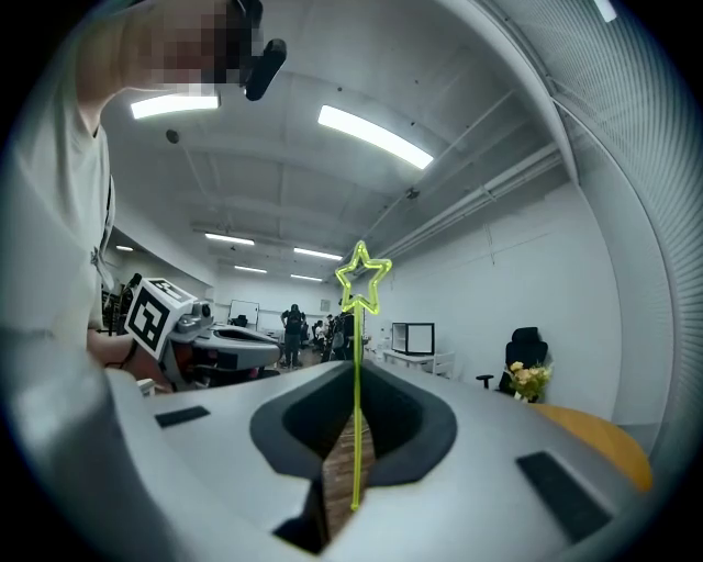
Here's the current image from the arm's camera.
- Work out how far the surface at (484,232) is from the camera's viewpoint. [feet]
= 6.8
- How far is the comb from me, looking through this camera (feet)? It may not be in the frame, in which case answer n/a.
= n/a
- How much extra distance from the camera does the star near (359,282) have compared with the surface at (370,148) (feet)? It may not be in the frame, in which case answer n/a.
= 12.6
